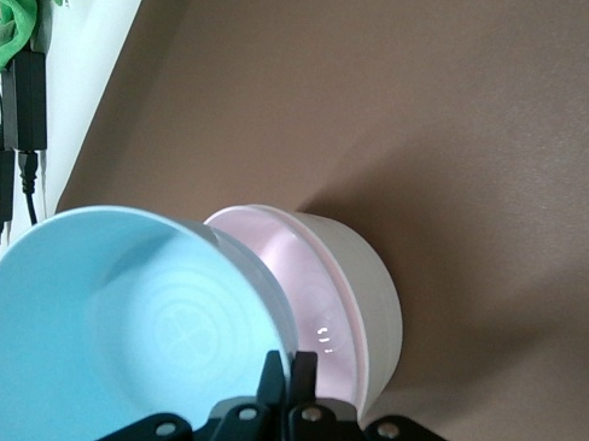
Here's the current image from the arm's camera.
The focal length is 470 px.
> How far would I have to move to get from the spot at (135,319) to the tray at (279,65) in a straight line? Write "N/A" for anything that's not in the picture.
N/A
> Where in the image do you see a blue bowl, and how far from the camera (in inches)? Write "N/A" for anything that's not in the picture.
(118,340), 8 in
> Estimate depth: the spot at (23,295).
7 in
> Where in the image do you see a pink bowl, and how far from the camera (in inches)? Write "N/A" for anything that's not in the picture.
(298,264), 10 in
